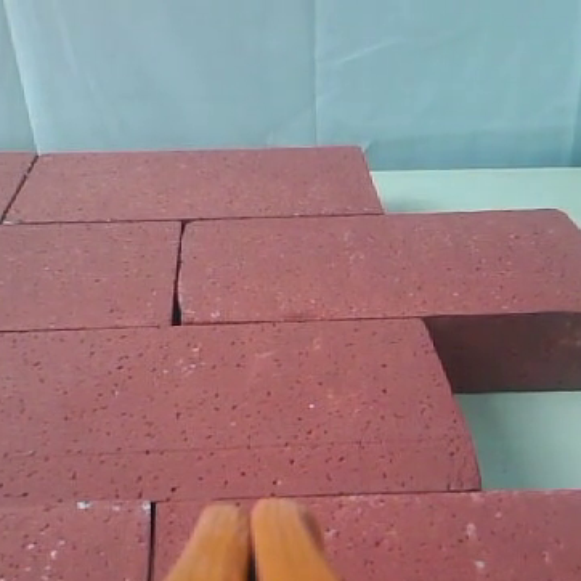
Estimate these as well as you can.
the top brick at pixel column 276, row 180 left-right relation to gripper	Right
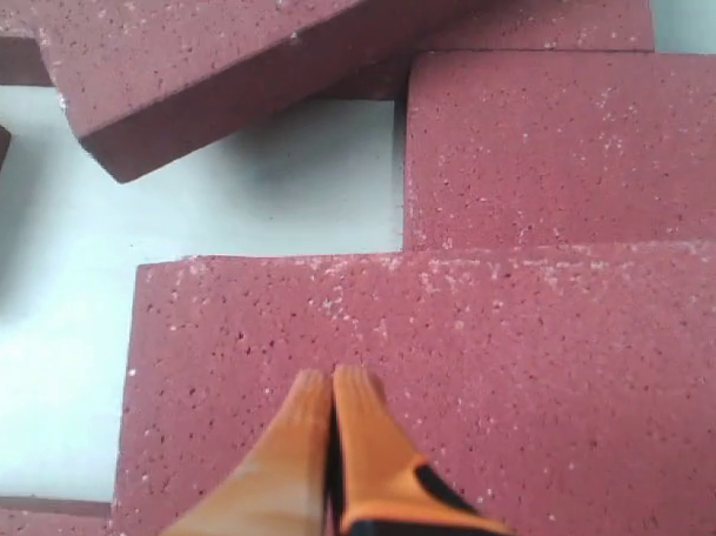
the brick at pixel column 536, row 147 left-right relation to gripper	Right
